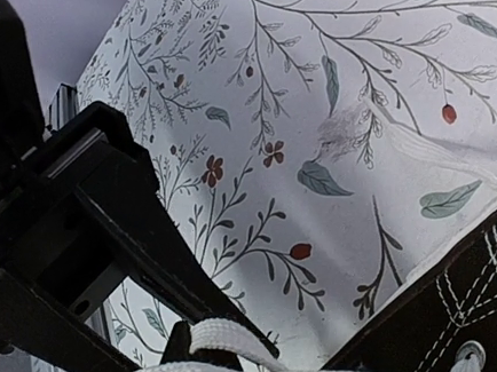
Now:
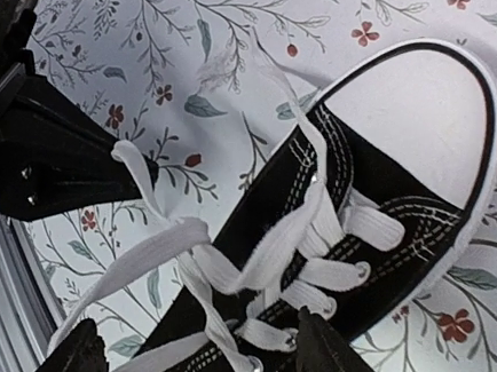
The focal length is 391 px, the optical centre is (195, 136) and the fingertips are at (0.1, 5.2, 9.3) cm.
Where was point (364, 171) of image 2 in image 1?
out of view
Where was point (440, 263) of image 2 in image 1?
out of view
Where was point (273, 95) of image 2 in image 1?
[418, 179]
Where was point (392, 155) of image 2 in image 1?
out of view
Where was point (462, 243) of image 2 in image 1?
out of view
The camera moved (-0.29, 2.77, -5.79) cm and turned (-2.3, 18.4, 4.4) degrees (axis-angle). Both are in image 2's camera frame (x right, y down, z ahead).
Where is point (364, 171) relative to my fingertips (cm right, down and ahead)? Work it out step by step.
In image 1: out of view, so can't triangulate
Depth ≈ 12.9 cm
Right of the camera ≈ 6.0 cm
Down from the camera ≈ 1.2 cm
From the fingertips = (right, down, depth) − fingertips = (6.0, 1.2, 12.9) − (0.1, 5.2, 9.3) = (5.9, -4.0, 3.6) cm
Between the fingers? no
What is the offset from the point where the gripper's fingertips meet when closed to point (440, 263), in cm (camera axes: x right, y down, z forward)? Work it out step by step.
In image 1: out of view, so can't triangulate
Depth ≈ 11.4 cm
Right of the camera ≈ 8.6 cm
Down from the camera ≈ 4.5 cm
From the fingertips = (right, down, depth) − fingertips = (8.6, 4.5, 11.4) − (0.1, 5.2, 9.3) = (8.5, -0.7, 2.1) cm
Between the fingers? no
